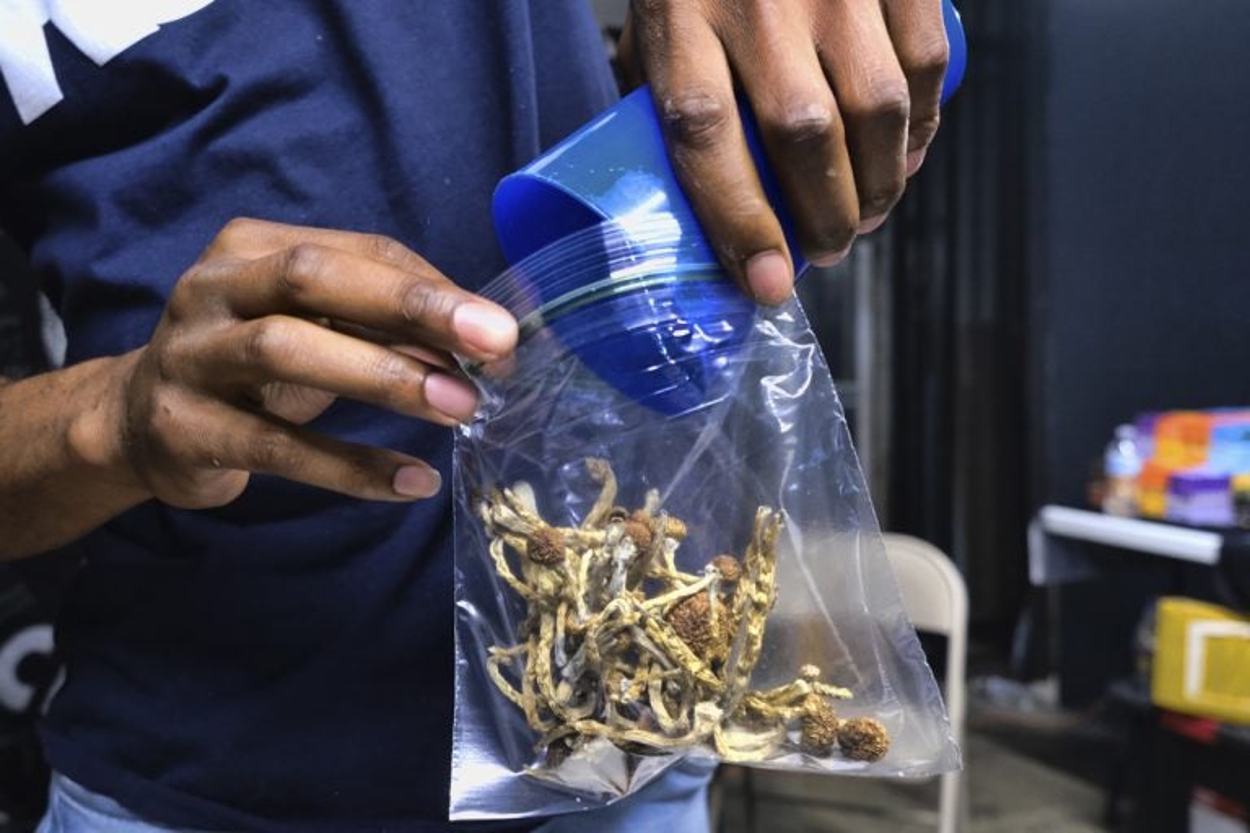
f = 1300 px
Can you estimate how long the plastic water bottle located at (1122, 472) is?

Lengthwise, the plastic water bottle located at (1122, 472) comes in at around 19 cm.

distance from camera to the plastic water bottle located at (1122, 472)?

The range from the camera to the plastic water bottle located at (1122, 472) is 275 cm.

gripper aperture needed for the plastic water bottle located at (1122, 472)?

The breadth of the plastic water bottle located at (1122, 472) is about 8 cm.

